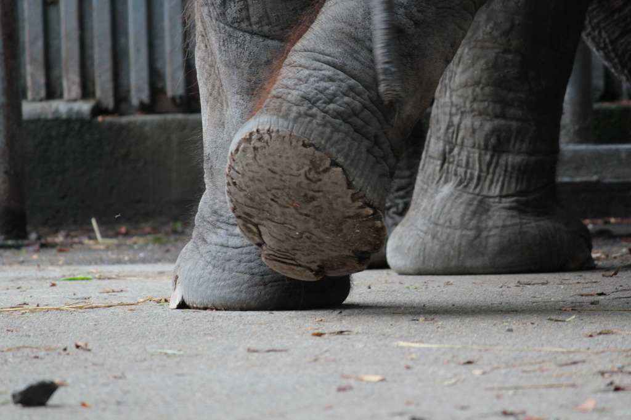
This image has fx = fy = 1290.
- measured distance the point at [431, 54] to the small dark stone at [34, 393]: 1.1m
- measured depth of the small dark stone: 2.0m
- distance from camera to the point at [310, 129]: 2.4m
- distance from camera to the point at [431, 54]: 2.6m
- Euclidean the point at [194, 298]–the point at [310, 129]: 0.6m
